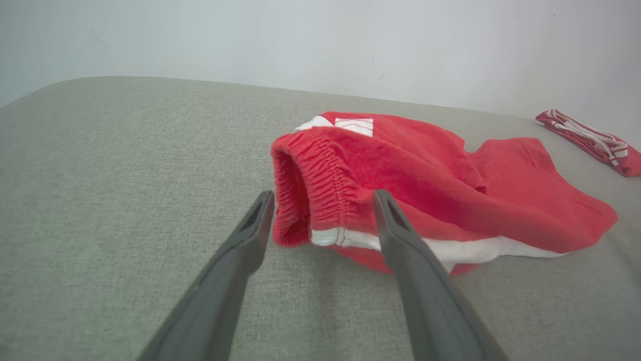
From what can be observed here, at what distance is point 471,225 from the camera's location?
0.171 metres

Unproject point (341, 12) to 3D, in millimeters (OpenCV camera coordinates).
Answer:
(40, -357, 473)

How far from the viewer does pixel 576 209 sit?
0.227m

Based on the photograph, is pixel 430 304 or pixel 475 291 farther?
pixel 475 291

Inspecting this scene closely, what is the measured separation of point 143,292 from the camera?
0.431 ft

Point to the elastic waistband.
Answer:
[320,165]

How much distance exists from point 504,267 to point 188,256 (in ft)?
0.751

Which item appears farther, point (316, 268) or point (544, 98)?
point (544, 98)

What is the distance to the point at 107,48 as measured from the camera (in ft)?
1.470

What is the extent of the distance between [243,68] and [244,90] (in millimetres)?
206

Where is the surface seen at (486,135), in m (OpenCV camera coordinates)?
(0.244, -0.082, 0.351)

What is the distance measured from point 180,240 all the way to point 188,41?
0.484 metres

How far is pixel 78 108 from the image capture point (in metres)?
0.259

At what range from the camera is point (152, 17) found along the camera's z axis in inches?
16.95

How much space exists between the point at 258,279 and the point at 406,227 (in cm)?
10.1

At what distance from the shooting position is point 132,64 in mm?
472

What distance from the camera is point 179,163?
20.2 cm

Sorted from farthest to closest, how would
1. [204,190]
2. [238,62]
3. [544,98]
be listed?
[544,98] → [238,62] → [204,190]
